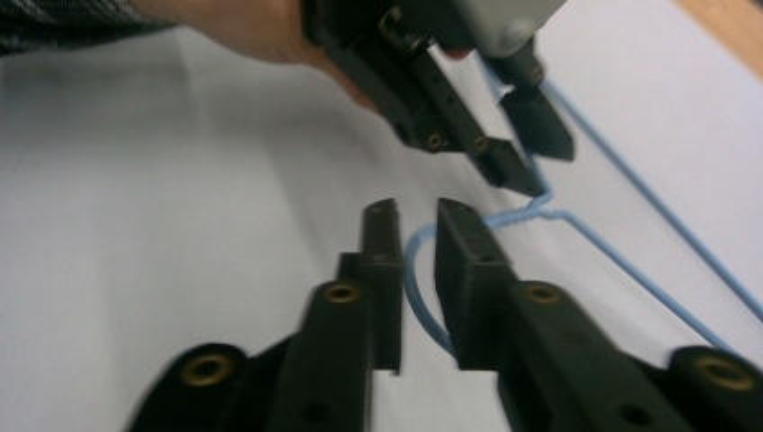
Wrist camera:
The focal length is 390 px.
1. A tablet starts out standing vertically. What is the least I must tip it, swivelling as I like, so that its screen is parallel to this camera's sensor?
65°
